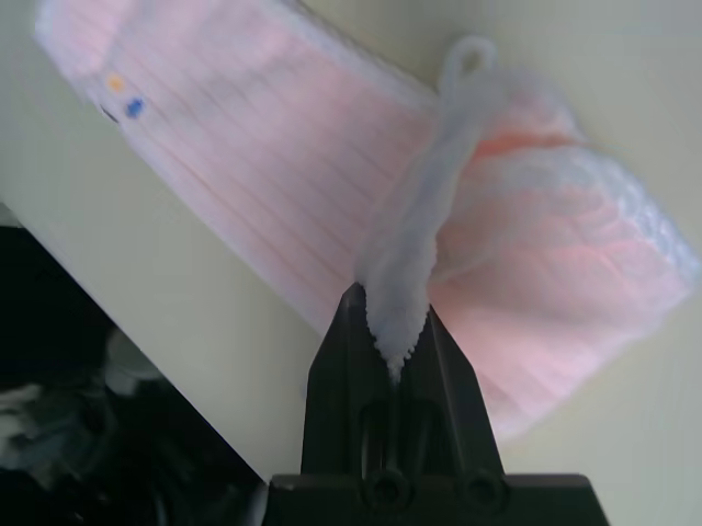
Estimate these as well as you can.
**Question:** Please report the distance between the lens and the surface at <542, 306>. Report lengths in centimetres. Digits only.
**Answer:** 16.1

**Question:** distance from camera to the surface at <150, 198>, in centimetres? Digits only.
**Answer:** 27.2

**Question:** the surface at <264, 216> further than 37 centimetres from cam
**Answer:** nope

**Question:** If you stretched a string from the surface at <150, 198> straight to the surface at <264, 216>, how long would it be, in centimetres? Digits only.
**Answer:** 9.1

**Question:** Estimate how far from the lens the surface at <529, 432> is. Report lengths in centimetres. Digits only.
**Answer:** 18.8

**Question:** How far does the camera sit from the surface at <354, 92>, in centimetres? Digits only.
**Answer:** 20.8

